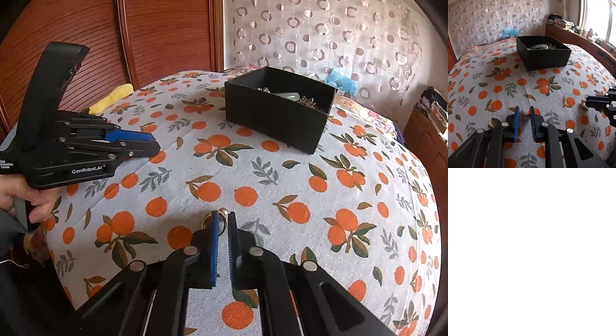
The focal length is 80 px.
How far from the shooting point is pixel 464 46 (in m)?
1.310

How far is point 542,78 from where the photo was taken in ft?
0.614

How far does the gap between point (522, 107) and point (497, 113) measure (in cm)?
4.6

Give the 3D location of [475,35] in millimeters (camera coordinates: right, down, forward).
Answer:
(-1255, -1163, 1289)

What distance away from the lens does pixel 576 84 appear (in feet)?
0.605

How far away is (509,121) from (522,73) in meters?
0.132

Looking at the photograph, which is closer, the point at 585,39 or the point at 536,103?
the point at 536,103

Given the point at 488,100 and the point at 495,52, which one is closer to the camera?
the point at 488,100

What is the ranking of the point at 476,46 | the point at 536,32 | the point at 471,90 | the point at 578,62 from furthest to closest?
the point at 536,32
the point at 476,46
the point at 578,62
the point at 471,90

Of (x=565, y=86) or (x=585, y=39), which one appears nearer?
(x=565, y=86)

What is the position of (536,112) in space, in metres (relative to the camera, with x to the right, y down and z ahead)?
(0.007, 0.048, 0.130)

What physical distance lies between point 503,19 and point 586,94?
2.074 metres

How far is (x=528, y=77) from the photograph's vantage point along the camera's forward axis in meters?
0.187

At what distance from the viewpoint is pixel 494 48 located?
984 mm

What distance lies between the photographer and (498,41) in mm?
1126

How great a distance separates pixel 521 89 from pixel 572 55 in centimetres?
27.9

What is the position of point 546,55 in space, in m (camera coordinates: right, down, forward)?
(0.035, -0.067, 0.181)

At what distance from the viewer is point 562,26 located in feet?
4.494

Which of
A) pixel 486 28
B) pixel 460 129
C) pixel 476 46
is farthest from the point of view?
pixel 486 28

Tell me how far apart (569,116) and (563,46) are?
0.646ft

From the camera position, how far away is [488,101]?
13.5cm

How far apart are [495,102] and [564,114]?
0.419 feet

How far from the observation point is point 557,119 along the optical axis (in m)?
0.124
